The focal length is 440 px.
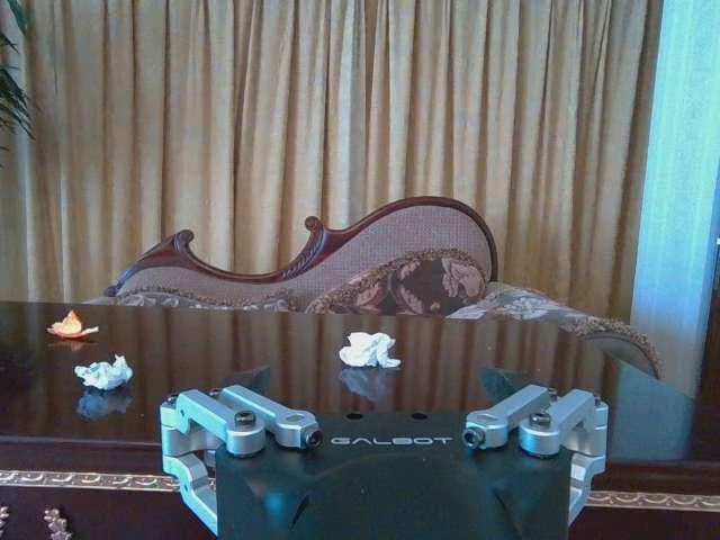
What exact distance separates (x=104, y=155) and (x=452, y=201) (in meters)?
1.878

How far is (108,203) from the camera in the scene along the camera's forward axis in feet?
7.919

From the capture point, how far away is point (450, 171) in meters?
2.457

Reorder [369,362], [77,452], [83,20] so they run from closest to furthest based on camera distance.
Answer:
[77,452]
[369,362]
[83,20]

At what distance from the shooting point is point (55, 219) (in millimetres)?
2421

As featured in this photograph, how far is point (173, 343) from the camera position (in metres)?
0.550

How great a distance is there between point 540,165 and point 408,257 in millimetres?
1264

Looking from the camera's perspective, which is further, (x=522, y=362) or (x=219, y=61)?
(x=219, y=61)

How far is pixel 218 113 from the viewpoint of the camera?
235.5cm

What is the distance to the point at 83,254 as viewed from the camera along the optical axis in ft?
8.006

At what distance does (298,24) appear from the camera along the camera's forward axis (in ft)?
7.635

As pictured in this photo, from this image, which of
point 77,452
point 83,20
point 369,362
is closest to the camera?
point 77,452

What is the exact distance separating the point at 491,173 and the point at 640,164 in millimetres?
837

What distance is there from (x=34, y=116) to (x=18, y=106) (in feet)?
1.412

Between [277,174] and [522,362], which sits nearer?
[522,362]

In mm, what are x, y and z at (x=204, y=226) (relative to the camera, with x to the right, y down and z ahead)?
(-844, -257, 2459)

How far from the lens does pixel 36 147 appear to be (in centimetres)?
236.5

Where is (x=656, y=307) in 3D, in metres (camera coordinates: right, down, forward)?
(1.326, 0.155, 1.924)

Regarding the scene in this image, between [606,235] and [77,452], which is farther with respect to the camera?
[606,235]

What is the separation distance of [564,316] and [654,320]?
3.435 feet

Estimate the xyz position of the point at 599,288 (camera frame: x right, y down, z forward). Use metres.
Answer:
(1.405, 0.092, 2.525)

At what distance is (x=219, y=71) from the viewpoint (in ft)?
7.645

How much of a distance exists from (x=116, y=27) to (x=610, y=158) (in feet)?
9.094
